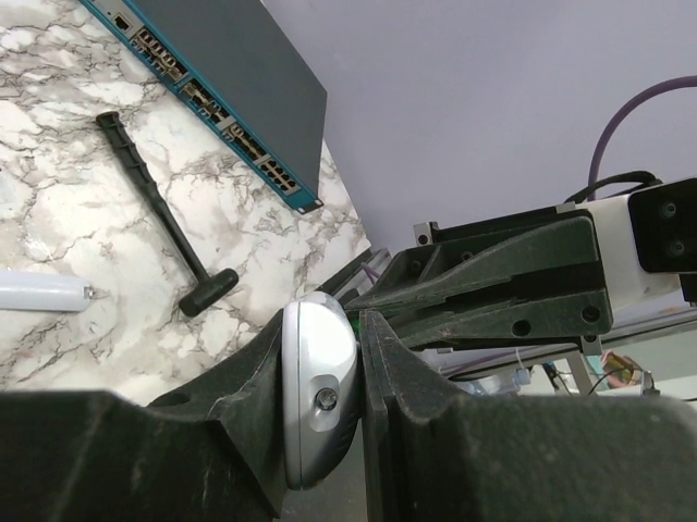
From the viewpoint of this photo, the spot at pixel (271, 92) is 61.0 centimetres away.
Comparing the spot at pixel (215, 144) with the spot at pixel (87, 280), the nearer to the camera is the spot at pixel (87, 280).
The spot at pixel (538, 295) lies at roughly 21.2 centimetres from the camera.
